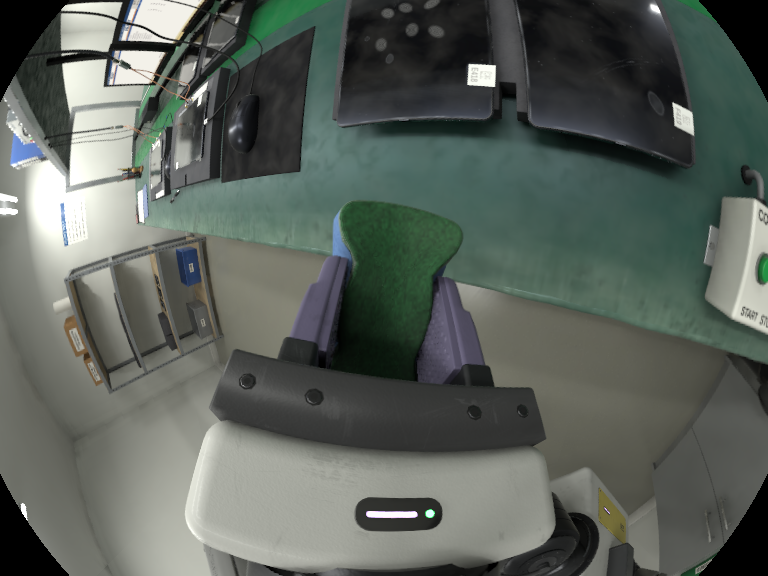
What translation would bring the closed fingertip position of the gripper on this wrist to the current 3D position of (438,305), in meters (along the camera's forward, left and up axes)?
(-0.020, -0.023, -0.004)

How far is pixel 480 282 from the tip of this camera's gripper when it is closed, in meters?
0.154

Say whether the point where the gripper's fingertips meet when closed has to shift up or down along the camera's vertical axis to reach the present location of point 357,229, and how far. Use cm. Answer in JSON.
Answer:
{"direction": "up", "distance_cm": 2.9}

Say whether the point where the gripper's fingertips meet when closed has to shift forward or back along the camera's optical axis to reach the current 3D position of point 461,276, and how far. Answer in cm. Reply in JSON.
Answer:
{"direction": "forward", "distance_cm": 12.7}

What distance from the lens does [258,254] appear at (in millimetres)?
1739

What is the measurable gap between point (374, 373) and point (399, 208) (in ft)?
0.267

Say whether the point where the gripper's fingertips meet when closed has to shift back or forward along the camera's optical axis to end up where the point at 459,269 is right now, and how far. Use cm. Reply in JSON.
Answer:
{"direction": "forward", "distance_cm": 12.6}

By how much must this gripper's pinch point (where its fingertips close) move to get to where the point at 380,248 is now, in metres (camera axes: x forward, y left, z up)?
(-0.018, 0.002, 0.021)

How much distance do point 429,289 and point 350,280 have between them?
0.116 ft

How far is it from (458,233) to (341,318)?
0.215 feet

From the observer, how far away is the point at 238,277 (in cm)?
200.2

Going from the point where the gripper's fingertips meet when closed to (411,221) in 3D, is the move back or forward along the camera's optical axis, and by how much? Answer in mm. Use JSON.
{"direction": "back", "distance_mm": 18}

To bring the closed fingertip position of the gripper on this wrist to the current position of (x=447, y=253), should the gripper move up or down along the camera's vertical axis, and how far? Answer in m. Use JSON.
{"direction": "up", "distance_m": 0.019}

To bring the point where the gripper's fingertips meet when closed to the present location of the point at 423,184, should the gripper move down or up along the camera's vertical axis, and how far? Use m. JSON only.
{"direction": "up", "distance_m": 0.111}

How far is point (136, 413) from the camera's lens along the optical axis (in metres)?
1.775

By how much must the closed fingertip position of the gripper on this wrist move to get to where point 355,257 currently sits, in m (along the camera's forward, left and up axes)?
(-0.023, 0.013, 0.017)

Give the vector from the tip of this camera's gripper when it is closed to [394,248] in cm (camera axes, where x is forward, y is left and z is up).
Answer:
(-1.6, -0.4, 2.2)

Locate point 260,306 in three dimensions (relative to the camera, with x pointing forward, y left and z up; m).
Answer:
(1.925, 1.005, -0.151)

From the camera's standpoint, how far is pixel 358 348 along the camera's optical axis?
0.394ft

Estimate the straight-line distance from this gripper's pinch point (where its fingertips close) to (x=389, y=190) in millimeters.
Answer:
178
